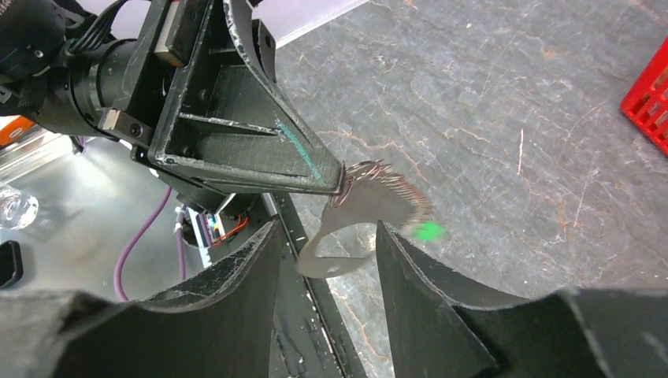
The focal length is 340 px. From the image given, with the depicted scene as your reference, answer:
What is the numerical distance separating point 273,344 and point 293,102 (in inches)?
14.35

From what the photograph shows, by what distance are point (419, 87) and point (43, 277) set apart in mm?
665

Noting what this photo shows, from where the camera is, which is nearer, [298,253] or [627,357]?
[627,357]

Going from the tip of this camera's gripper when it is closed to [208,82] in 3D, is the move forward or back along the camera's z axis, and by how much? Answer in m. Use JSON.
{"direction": "forward", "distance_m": 0.021}

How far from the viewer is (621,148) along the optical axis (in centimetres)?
43.0

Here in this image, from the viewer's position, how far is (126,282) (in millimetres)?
504

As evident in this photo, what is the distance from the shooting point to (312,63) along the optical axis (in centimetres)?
58.0

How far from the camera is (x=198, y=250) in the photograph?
499 mm

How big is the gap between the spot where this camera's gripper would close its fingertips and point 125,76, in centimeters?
11.7

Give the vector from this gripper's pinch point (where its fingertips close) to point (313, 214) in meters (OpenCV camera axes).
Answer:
(-0.025, 0.018, 0.335)

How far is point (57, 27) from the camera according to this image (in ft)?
0.584

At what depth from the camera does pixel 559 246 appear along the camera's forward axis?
405 millimetres

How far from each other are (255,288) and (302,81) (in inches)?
20.43

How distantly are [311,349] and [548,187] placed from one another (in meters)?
0.363

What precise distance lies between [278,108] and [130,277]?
475mm

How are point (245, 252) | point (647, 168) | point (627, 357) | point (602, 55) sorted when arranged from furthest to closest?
point (602, 55) > point (647, 168) > point (245, 252) > point (627, 357)

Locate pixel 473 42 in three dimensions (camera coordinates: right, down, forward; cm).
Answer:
(22.2, -23.0, 52.9)

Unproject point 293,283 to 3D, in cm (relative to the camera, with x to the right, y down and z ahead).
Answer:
(-5.2, 12.6, 45.3)

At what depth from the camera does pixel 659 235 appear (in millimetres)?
389

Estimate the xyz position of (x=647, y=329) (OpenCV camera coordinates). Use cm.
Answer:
(3.0, 1.3, 3.2)

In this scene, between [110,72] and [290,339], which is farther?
[290,339]

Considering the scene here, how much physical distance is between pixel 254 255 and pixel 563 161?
47.0 cm

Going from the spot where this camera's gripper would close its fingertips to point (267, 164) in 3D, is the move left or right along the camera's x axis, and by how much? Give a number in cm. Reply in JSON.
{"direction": "left", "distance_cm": 2.8}

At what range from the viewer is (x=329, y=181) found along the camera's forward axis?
145mm

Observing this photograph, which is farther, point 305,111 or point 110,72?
point 305,111

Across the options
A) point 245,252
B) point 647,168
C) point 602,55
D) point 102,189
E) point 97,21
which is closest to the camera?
point 245,252

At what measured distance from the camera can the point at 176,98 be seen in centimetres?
15.8
